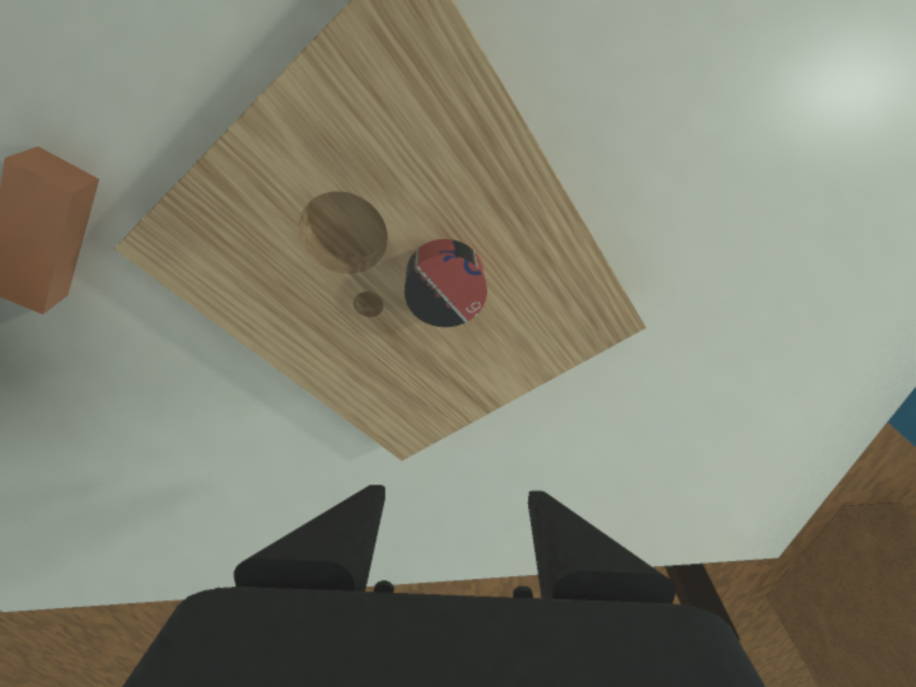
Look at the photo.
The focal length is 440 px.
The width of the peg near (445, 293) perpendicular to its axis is 3.1 cm.
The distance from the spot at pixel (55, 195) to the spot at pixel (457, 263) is 14.1 cm.
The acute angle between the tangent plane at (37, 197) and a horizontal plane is 0°.
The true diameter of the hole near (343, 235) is 3.2 cm.
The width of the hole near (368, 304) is 1.3 cm.
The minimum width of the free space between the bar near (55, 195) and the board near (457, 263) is 1.6 cm.
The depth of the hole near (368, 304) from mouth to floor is 0.8 cm.
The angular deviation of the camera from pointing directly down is 37°.
